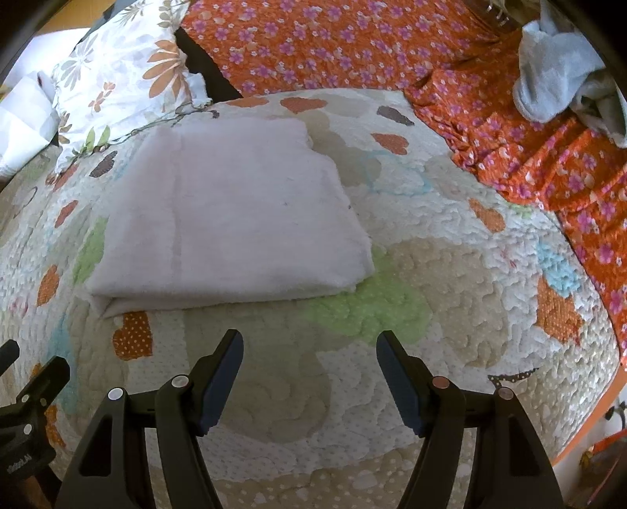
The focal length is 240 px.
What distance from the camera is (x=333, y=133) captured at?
0.984ft

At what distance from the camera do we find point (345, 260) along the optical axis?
151 millimetres

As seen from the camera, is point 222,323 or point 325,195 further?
point 325,195

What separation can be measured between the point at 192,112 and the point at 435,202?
453 mm

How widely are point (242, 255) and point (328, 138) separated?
0.234 metres

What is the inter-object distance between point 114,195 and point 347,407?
359 millimetres

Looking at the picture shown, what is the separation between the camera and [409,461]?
101 millimetres

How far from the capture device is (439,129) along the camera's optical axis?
0.330m

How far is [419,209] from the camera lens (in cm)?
22.8

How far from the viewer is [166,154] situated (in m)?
0.196

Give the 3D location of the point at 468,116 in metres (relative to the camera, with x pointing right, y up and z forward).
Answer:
(0.310, 0.301, 0.324)

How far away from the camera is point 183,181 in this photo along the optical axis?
173 millimetres

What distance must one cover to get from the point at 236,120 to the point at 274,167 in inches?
4.90

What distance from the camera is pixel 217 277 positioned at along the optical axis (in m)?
0.135

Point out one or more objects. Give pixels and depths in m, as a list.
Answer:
- folded white cloth (236, 212): 0.166 m
- quilt (450, 275): 0.180 m

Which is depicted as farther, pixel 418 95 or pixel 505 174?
pixel 418 95

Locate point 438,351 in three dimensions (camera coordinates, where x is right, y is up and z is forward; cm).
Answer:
(8.8, -5.6, 14.2)

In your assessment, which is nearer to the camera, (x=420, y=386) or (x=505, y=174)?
(x=420, y=386)
